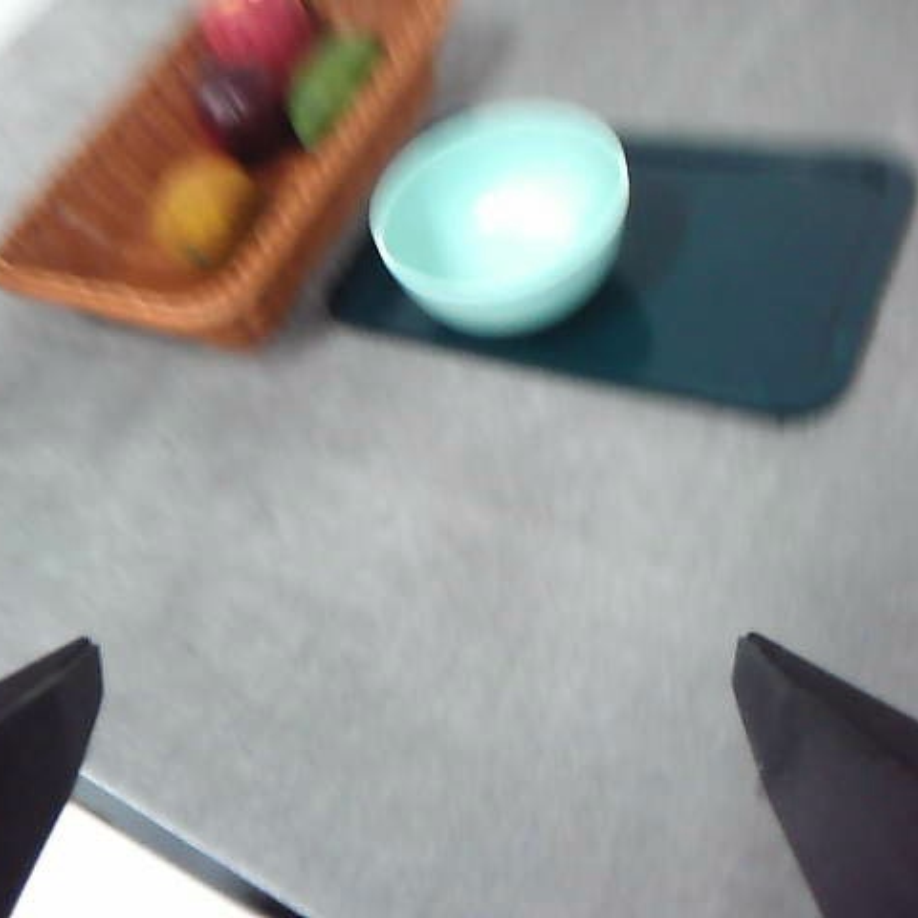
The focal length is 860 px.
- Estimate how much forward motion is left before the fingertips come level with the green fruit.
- approximately 0.436 m
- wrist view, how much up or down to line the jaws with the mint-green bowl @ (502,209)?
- up: 0.030 m
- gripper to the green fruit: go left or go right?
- left
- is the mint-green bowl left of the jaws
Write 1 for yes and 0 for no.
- 0
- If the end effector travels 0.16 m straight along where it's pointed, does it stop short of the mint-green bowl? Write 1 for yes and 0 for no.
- 1
